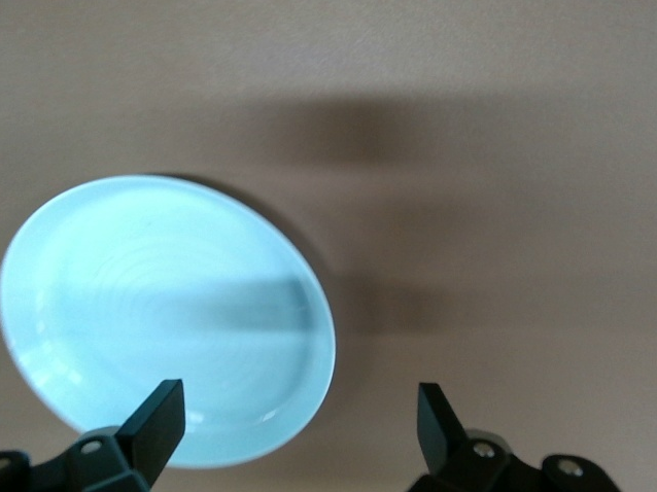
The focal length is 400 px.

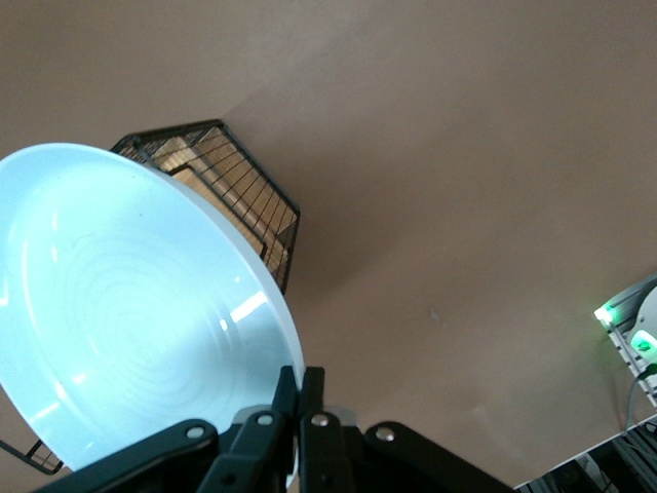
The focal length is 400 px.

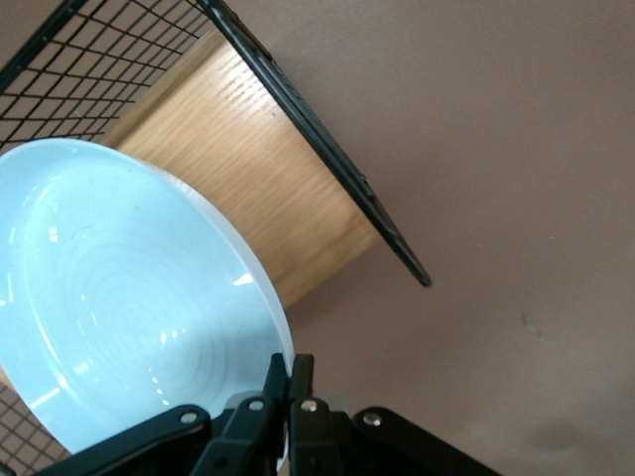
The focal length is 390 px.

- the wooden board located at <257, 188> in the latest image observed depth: 21.5 cm
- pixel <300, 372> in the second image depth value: 14.9 cm
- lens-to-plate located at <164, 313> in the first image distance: 23.4 cm
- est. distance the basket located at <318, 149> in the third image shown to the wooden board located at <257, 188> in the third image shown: 5.9 cm
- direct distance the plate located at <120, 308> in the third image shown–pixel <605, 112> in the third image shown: 44.1 cm
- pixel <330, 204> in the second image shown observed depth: 54.1 cm
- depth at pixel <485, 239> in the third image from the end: 20.6 cm
